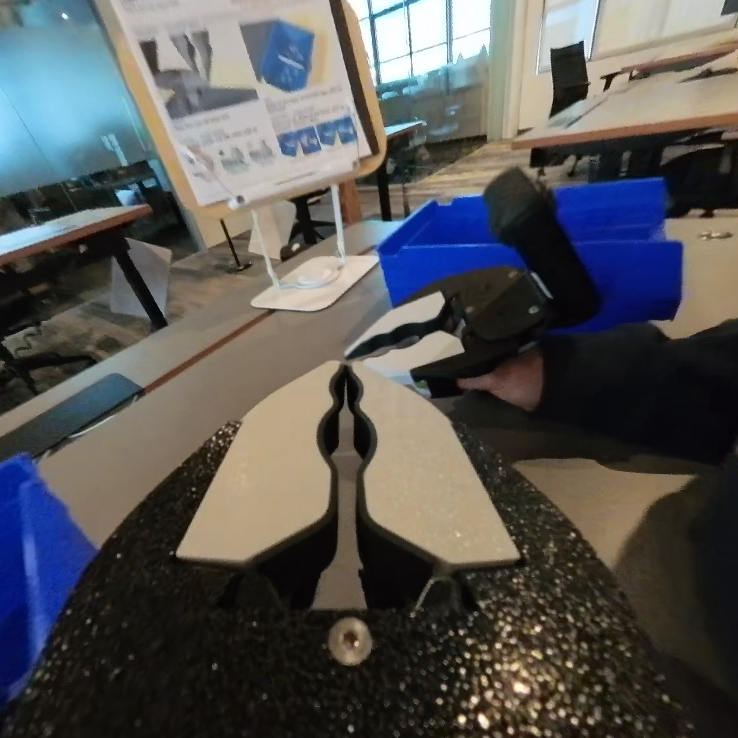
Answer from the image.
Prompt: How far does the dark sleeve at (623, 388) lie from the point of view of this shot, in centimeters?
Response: The depth is 26.7 centimeters.

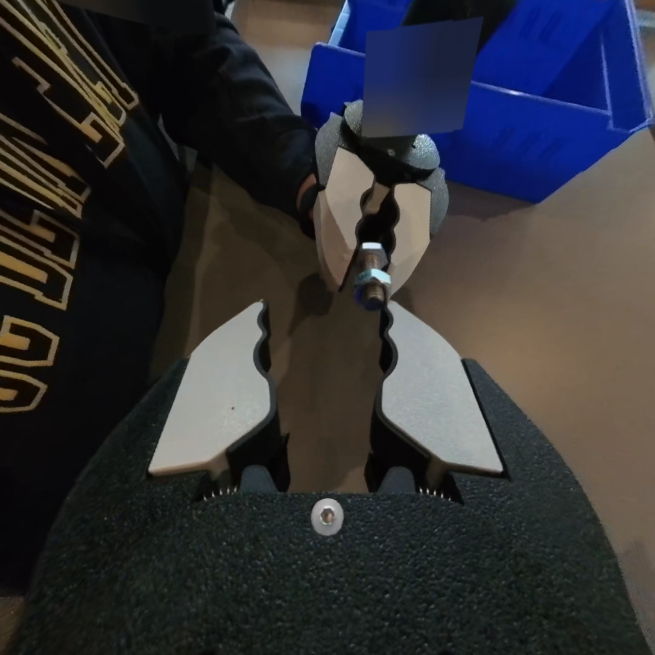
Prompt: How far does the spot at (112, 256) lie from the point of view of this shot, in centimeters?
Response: The depth is 18.9 centimeters.

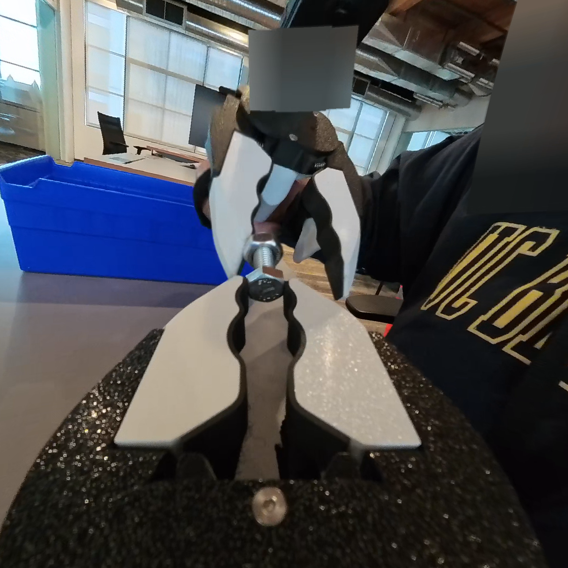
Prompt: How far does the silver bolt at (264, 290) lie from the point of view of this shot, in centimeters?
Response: The depth is 12.3 centimeters.

